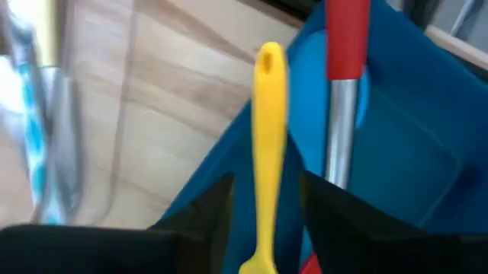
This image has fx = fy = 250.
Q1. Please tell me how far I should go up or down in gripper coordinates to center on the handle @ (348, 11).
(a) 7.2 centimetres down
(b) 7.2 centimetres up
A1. b

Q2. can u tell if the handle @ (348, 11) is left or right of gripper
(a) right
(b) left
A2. a

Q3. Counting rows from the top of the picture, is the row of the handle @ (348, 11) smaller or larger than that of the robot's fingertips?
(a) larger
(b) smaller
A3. b

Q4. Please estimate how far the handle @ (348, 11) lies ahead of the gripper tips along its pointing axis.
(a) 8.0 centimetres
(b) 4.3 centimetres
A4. b

